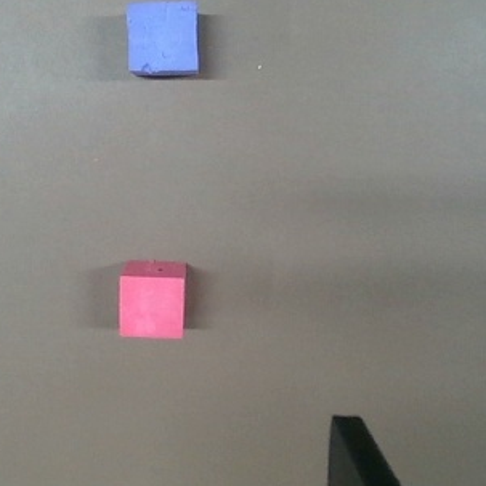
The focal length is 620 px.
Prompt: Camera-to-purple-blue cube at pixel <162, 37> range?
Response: 54.0 centimetres

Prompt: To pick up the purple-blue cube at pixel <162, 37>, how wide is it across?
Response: 6.3 centimetres

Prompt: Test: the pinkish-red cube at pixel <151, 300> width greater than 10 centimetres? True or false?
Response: False

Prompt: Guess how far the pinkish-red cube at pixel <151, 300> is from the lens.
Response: 57.8 centimetres

